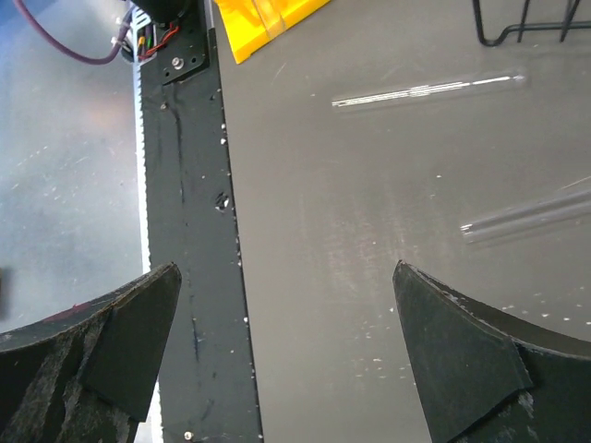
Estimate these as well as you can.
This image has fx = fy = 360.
Query: Does reaching the tube near (491, 82) mean moving the hand left or right? Reply in plain English.
Result: right
Query: What's the depth to the tube near (491, 82)? Round it. Reply in plain English.
Result: Its depth is about 28 centimeters.
